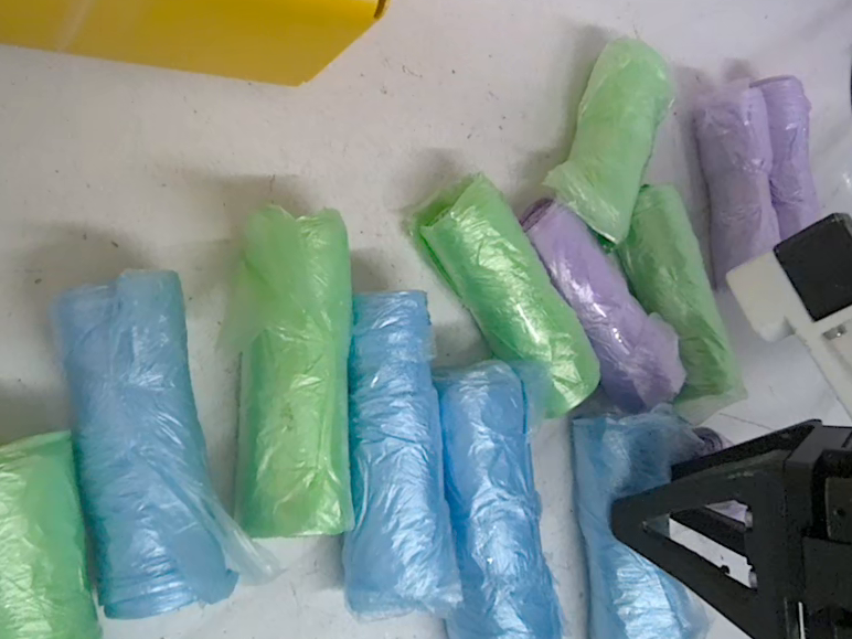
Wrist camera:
Q: With the gripper opened to 7 centimetres, will the green roll near (465,226) fit between the fingers? Reply YES or NO.
A: YES
Q: How long would the green roll near (465,226) be if I held it up to a ruler? Don't use digits.
A: ten centimetres
Q: Say the depth of the purple roll near (634,341). Don't use digits.
A: thirty-four centimetres
Q: Give me the direct distance from the purple roll near (634,341) to the blue roll near (398,566). Don't use digits.
A: fifteen centimetres
